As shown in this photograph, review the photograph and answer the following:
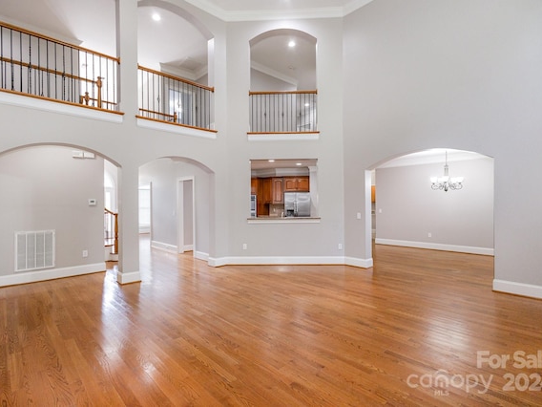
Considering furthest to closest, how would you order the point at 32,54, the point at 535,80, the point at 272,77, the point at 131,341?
the point at 272,77 → the point at 32,54 → the point at 535,80 → the point at 131,341

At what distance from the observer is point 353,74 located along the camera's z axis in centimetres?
582

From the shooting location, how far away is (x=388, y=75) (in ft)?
17.6

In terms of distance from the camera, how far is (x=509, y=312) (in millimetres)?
3440

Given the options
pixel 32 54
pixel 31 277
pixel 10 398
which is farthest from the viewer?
pixel 32 54

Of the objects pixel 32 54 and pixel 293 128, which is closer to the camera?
pixel 32 54

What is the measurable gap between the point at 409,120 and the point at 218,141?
3.77m

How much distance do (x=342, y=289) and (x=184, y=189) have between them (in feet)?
17.4

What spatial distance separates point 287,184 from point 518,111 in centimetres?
668

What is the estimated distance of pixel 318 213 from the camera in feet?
19.9

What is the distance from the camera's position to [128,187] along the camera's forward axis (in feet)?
15.6

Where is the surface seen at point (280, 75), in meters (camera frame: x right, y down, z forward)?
(0.30, -4.18, 9.17)

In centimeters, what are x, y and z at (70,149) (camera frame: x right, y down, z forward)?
(-373, -100, 517)

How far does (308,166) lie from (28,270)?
698cm

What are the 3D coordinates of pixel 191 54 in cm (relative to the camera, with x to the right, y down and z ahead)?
(-219, -408, 766)

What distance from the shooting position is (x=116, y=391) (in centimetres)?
201

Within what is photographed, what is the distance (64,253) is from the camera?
5151 millimetres

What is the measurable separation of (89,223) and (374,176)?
879cm

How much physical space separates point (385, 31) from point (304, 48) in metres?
2.67

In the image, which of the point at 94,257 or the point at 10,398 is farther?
the point at 94,257

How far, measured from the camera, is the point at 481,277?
505cm

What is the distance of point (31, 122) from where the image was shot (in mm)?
3811

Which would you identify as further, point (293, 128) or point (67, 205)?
point (293, 128)
